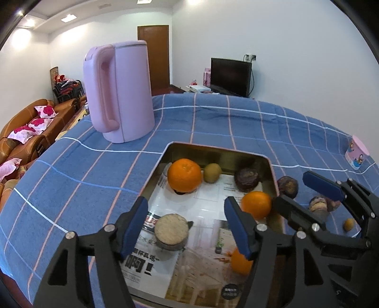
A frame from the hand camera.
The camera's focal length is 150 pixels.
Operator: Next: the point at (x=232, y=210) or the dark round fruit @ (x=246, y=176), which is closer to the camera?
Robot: the point at (x=232, y=210)
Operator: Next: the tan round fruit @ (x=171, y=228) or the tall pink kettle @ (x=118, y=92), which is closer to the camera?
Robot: the tan round fruit
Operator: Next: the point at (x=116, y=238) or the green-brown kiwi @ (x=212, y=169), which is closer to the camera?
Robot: the point at (x=116, y=238)
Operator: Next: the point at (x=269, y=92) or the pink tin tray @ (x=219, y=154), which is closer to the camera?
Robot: the pink tin tray @ (x=219, y=154)
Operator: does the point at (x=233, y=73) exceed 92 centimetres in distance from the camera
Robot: yes
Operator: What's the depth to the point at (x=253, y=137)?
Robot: 313 millimetres
